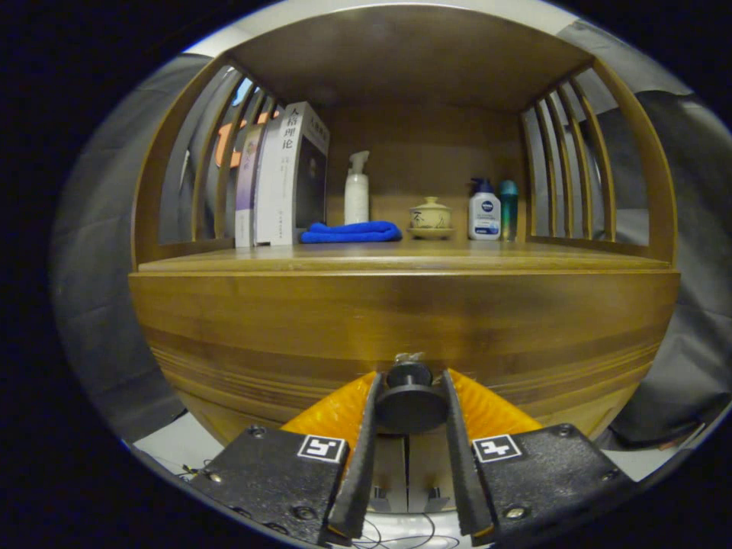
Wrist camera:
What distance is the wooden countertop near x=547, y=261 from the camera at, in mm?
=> 116
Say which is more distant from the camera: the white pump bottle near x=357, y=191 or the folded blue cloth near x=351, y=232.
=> white pump bottle
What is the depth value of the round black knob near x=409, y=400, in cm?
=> 10
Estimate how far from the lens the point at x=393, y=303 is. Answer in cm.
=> 13
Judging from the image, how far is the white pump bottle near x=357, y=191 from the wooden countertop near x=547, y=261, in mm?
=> 372
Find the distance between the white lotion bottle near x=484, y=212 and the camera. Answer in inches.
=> 16
